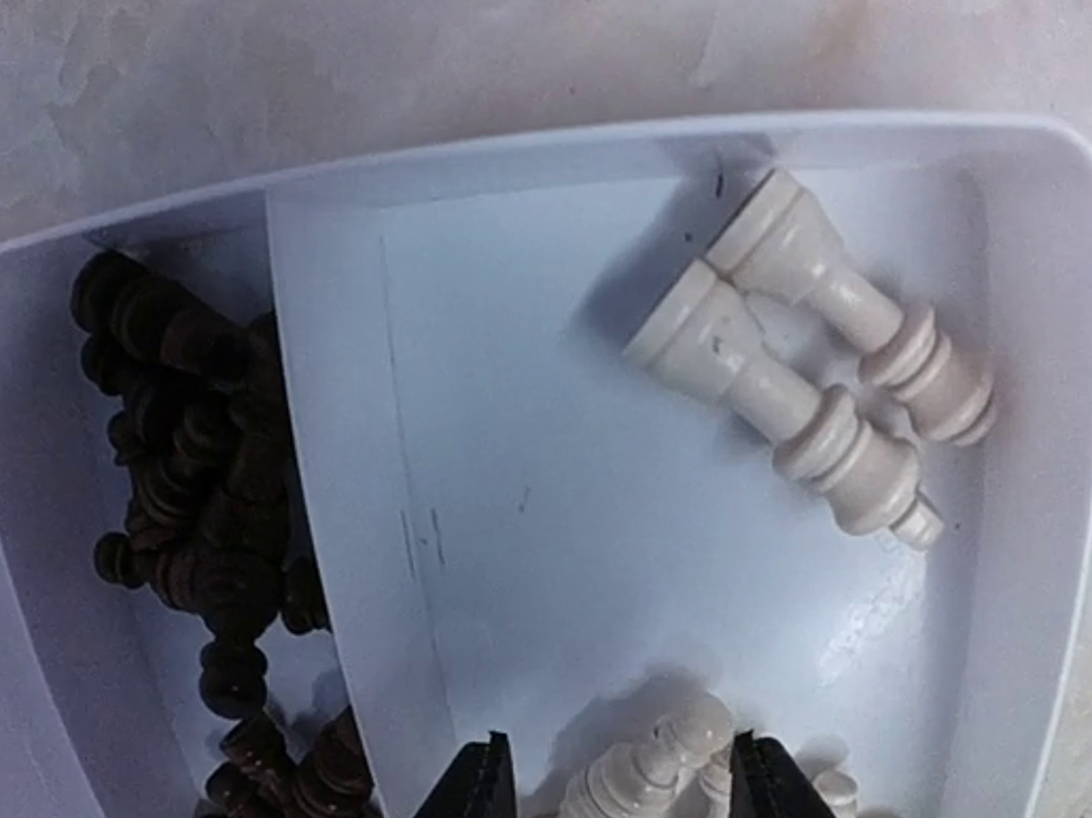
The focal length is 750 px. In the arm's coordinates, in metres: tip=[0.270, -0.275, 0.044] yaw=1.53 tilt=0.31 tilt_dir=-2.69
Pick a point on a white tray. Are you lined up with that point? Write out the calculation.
White tray: at (558, 547)
Going straight down, the gripper lands at: (647, 652)
Gap right in the image ≈ -0.016 m
Gap up in the image ≈ 0.019 m
Image right, in the arm's axes = (cos(yaw), sin(yaw)) = (cos(1.53), sin(1.53)) = (0.041, 0.999)
Image up, in the arm's axes = (-sin(yaw), cos(yaw)) = (-0.999, 0.041)
Move = gap right × image right + gap up × image up = -0.016 × (0.041, 0.999) + 0.019 × (-0.999, 0.041) = (-0.020, -0.015) m
Target = tip + move = (0.270, -0.275) + (-0.020, -0.015) = (0.250, -0.290) m
Length of the move = √((-0.020)² + (-0.015)²) = 0.025 m
Lined up (within 0.02 m)? 0.025 ≥ 0.02, so no
